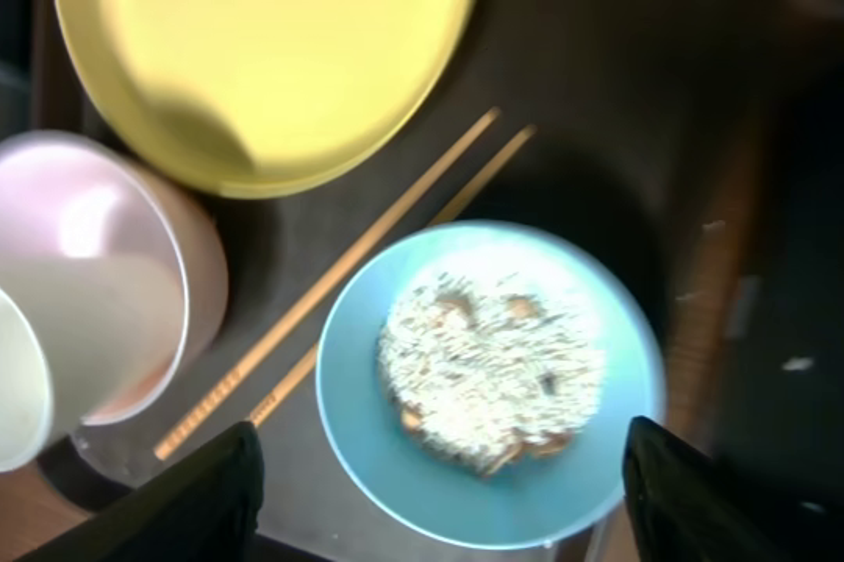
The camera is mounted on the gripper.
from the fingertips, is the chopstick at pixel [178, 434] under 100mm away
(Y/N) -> N
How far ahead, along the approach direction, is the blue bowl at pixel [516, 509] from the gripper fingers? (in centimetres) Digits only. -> 7.1
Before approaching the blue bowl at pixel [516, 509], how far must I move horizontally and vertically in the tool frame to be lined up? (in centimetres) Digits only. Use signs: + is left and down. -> (-3.2, 9.3)
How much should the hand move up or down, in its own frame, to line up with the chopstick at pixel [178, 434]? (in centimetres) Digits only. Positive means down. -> 11.4
